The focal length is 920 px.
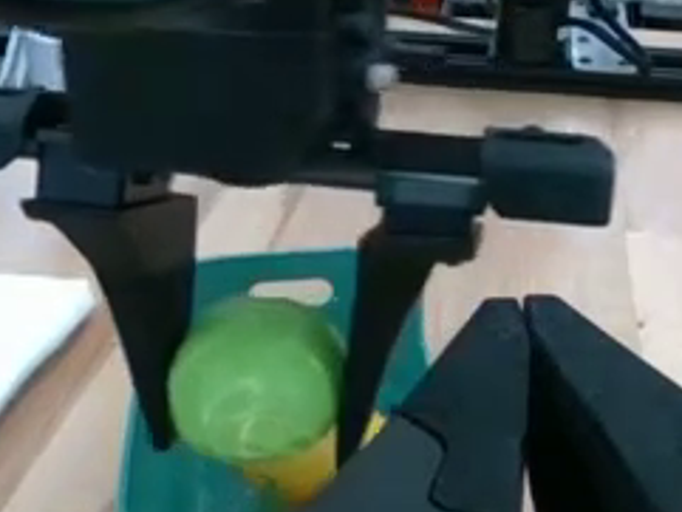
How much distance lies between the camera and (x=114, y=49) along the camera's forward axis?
0.188 m

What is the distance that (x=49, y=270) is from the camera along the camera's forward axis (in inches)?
19.44

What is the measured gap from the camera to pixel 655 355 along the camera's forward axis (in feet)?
1.363

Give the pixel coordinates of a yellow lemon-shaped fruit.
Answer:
(290,465)

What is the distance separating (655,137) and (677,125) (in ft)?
0.109

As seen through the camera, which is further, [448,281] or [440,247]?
[448,281]

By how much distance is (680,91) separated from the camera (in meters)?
0.680

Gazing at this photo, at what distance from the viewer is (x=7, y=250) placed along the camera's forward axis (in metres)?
0.512

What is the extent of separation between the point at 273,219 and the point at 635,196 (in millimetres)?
220

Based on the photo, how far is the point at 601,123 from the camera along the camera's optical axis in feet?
2.123

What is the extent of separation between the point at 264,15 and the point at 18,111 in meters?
0.100

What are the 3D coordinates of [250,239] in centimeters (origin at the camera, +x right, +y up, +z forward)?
(-4.9, 1.0, 52.0)

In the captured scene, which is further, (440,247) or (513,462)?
(440,247)

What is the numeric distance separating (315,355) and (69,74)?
109 mm

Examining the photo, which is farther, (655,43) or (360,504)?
(655,43)

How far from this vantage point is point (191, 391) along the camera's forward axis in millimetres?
263

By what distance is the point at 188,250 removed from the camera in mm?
287

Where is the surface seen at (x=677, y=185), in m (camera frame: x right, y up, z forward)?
(0.213, 0.044, 0.560)
